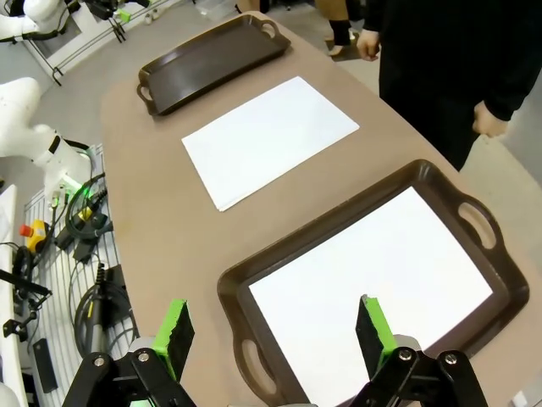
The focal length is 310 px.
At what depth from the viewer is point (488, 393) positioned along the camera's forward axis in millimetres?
289

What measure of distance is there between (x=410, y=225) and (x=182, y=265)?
368mm

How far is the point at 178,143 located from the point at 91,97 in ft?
9.169

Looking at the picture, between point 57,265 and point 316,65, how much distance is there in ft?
2.945

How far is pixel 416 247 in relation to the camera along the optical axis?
408mm

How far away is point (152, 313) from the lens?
1.509ft

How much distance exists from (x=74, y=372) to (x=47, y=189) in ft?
1.833

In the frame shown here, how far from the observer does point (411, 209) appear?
43.6cm

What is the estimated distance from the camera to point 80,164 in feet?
2.678

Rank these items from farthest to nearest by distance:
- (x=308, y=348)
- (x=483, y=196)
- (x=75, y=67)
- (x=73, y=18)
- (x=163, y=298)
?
(x=75, y=67) → (x=73, y=18) → (x=483, y=196) → (x=163, y=298) → (x=308, y=348)

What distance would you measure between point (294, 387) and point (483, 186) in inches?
56.73

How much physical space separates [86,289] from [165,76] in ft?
2.041

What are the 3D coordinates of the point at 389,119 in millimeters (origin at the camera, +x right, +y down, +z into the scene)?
(221, -179, 533)

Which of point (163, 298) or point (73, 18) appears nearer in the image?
point (163, 298)

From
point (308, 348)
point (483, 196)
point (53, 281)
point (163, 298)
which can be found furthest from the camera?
point (483, 196)

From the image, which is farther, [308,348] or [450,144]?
[450,144]

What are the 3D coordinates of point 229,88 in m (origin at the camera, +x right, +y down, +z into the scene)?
(-0.101, -0.295, 0.680)

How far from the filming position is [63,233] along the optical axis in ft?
2.465

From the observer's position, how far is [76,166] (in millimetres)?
798

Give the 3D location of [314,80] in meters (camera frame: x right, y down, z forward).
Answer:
(0.093, -0.294, 0.628)

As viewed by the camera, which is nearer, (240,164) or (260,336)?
(260,336)

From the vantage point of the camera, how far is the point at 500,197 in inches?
48.73

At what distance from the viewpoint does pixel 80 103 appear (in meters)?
2.640
